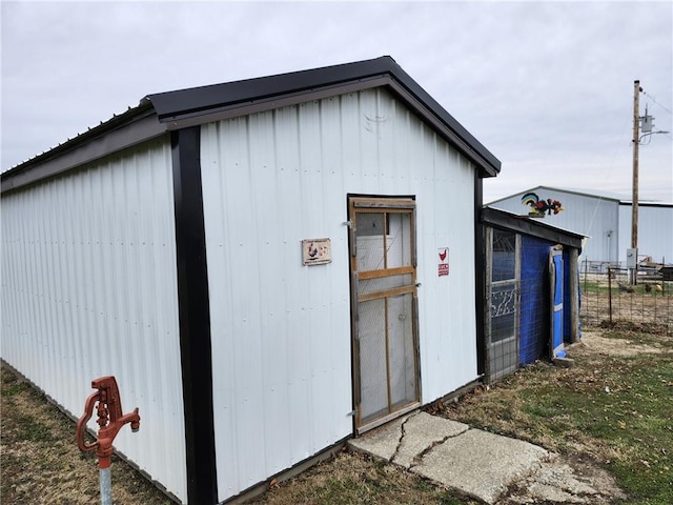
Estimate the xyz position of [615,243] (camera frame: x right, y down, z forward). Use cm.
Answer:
(1493, -48, 2281)

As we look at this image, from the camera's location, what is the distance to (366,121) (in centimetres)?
399

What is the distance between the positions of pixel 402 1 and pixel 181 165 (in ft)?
15.0

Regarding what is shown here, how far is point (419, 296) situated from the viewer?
455 centimetres

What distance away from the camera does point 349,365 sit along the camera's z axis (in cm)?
383

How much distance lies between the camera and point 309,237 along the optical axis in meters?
3.47

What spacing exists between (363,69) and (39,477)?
14.5 ft

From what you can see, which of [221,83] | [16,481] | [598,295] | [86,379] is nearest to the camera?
[221,83]

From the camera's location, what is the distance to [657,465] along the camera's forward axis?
3.49 meters

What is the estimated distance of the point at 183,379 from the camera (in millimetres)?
2795

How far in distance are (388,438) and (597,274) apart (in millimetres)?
21182

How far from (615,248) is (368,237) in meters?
23.8

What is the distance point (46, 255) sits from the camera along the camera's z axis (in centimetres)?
506

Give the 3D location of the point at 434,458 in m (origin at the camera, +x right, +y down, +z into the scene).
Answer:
(0.82, 1.72, 3.57)

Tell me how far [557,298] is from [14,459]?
7.25 meters

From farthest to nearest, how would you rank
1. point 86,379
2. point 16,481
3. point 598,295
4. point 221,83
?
point 598,295 → point 86,379 → point 16,481 → point 221,83

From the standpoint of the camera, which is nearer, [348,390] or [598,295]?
[348,390]

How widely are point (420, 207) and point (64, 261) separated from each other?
151 inches

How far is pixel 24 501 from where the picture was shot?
325 centimetres

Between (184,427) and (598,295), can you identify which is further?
(598,295)

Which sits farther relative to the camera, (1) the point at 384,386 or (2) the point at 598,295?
(2) the point at 598,295

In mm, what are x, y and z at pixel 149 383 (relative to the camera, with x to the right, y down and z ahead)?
(-1388, 974, 3172)

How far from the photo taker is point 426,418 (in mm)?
4371
